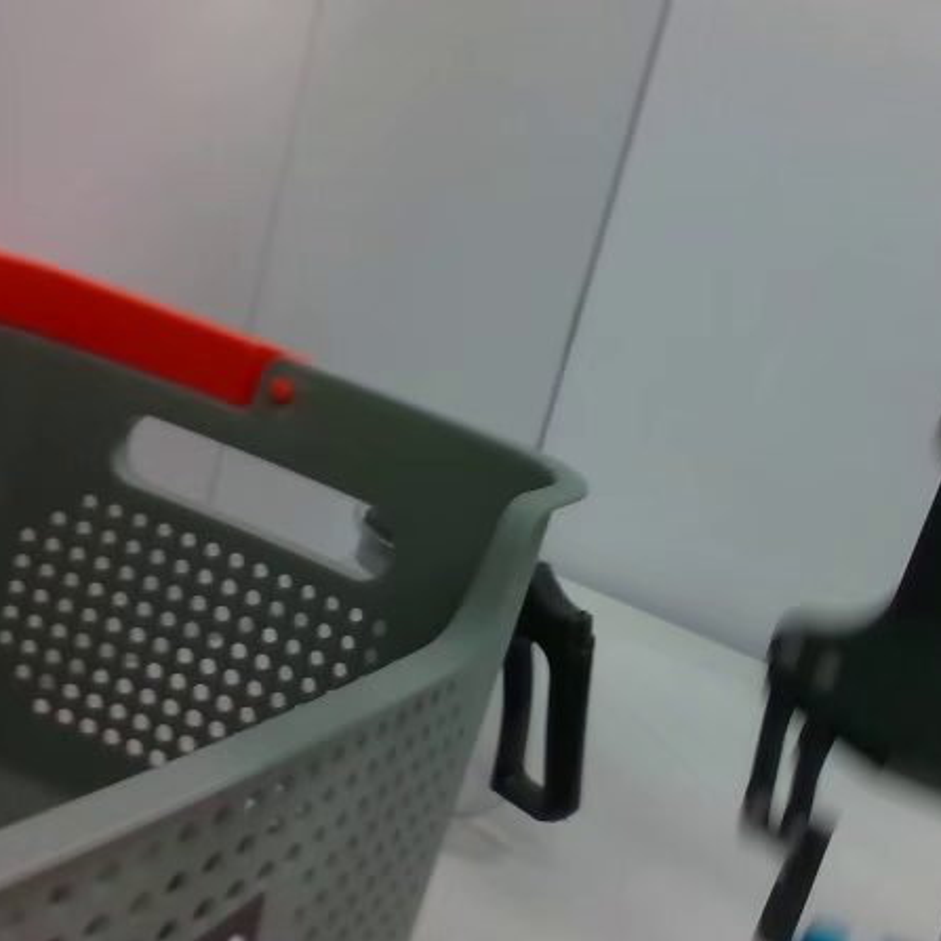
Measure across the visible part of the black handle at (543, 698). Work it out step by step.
Real span ≈ 10.5 cm
Edges: (533, 817), (555, 576)
Span in the image = √((555 − 533)² + (817 − 576)²) = 242 px
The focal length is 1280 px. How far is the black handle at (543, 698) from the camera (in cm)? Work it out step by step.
Distance = focal length × real span ÷ span in the image = 1280 × 10.5 ÷ 242 = 55.5 cm
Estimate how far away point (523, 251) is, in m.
0.883
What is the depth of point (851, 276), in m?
0.906
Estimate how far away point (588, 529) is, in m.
1.010
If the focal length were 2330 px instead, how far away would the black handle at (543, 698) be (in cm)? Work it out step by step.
Distance = focal length × real span ÷ span in the image = 2330 × 10.5 ÷ 242 = 101.1 cm
